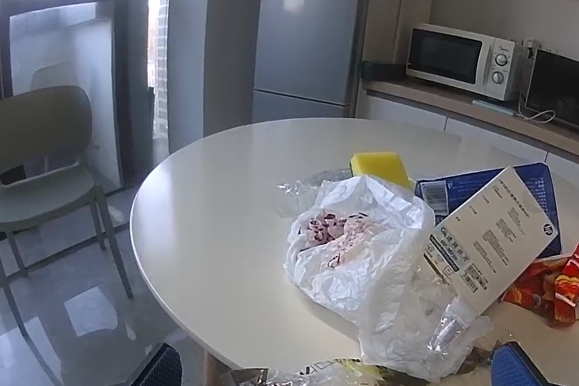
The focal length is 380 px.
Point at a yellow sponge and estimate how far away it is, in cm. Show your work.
Position in the image: (381, 163)
Opposite edges: (352, 157), (405, 171)
Apparent size = √((405 - 352)² + (171 - 157)²) = 55 px
Physical size ≈ 5.7 cm
Distance = focal length · physical size / apparent size = 380 · 5.7 / 55 = 39.4 cm
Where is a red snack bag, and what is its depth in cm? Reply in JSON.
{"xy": [562, 285], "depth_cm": 26.9}
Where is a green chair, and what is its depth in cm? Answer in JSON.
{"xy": [34, 128], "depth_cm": 100.2}
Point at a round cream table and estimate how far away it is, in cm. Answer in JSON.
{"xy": [218, 229], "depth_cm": 37.5}
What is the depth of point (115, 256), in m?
1.16
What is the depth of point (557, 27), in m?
1.29
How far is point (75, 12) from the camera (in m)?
1.32
